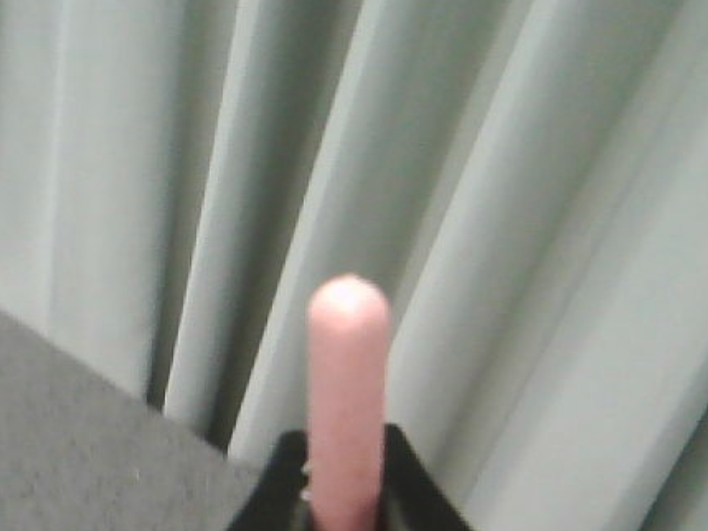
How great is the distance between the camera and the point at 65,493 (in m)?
0.519

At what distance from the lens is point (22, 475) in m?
0.521

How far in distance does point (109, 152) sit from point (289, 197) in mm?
129

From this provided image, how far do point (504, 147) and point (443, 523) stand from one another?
390 mm

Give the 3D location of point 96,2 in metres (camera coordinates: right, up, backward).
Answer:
(-0.169, 0.172, -0.532)

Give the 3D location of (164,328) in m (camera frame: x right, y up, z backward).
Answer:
(-0.148, -0.050, -0.632)

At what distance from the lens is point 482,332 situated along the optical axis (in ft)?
1.695

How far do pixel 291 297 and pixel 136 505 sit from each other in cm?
17.0

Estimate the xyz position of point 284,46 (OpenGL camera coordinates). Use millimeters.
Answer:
(-44, 139, -518)

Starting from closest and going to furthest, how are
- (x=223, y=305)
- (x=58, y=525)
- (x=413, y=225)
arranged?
(x=58, y=525), (x=413, y=225), (x=223, y=305)

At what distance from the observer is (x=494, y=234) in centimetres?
48.2

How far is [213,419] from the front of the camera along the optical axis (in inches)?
25.44

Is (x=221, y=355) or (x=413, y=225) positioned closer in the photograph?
(x=413, y=225)

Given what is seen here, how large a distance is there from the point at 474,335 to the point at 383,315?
1.430ft

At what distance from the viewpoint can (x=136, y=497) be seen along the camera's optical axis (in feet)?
1.760

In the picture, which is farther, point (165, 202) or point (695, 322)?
point (165, 202)

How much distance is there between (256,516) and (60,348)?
60.4 centimetres

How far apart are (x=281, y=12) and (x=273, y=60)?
0.099 feet

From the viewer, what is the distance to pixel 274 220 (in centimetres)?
58.4

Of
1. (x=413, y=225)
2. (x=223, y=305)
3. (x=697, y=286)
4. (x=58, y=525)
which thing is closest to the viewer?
(x=697, y=286)

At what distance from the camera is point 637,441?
0.464m

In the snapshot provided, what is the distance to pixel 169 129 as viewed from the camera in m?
0.562

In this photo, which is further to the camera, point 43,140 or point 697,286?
point 43,140
